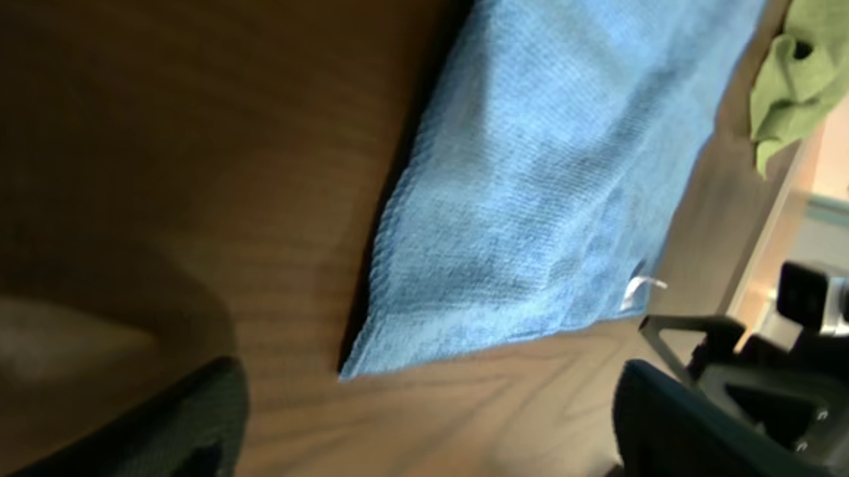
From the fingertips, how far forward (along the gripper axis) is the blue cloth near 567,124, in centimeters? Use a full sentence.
The gripper's remaining advance to be level with the blue cloth near 567,124 is 9.6 centimeters.
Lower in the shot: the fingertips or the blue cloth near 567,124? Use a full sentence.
In the shot, the fingertips appear lower than the blue cloth near 567,124.
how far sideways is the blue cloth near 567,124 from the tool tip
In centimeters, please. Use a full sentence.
The left/right gap between the gripper fingers and the blue cloth near 567,124 measures 5.1 centimeters to the right.
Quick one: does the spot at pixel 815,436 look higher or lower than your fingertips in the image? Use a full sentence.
The spot at pixel 815,436 is lower in the image.
